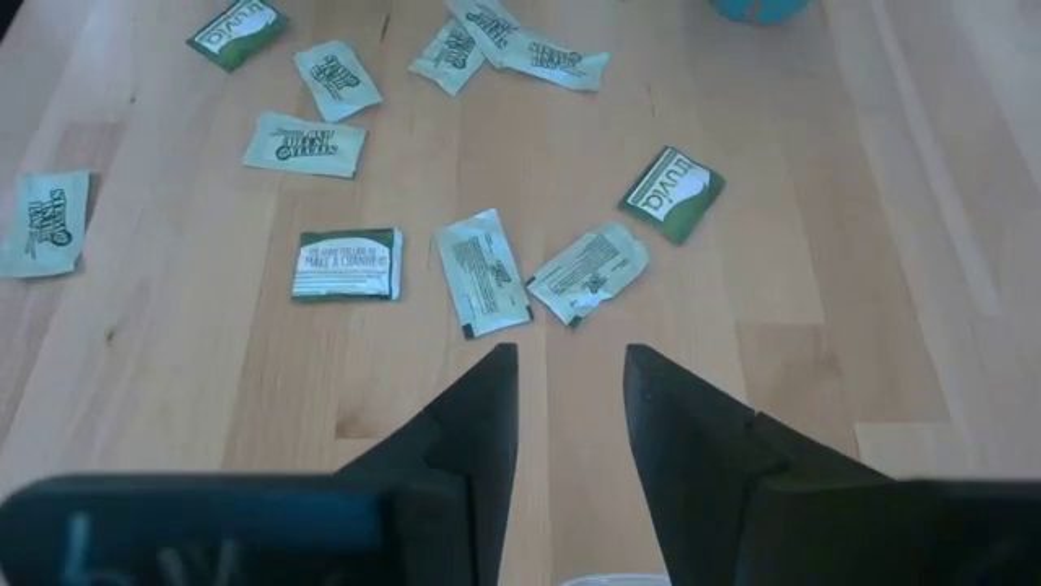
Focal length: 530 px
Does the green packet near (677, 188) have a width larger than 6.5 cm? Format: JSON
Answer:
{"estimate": false}
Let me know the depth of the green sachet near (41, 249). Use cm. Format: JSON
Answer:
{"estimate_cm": 26.2}
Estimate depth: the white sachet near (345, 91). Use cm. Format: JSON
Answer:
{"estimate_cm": 30.9}
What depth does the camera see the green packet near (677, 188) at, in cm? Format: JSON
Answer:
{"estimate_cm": 28.9}
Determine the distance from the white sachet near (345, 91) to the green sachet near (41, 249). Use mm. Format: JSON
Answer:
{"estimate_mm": 175}
